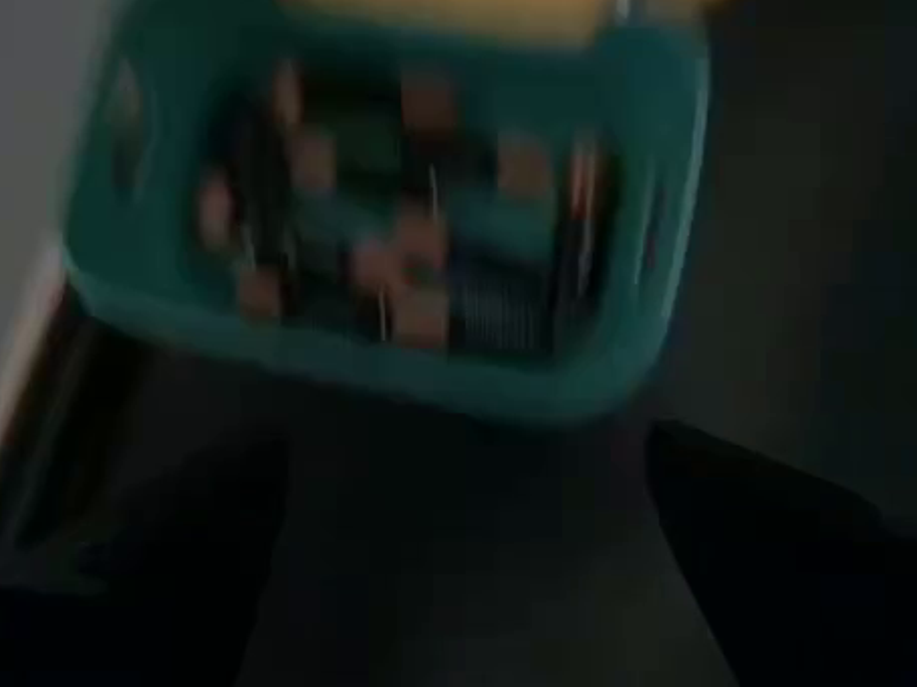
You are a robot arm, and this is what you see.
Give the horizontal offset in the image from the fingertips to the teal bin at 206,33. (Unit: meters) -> left 0.070
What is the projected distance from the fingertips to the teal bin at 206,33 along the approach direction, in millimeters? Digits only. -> 116
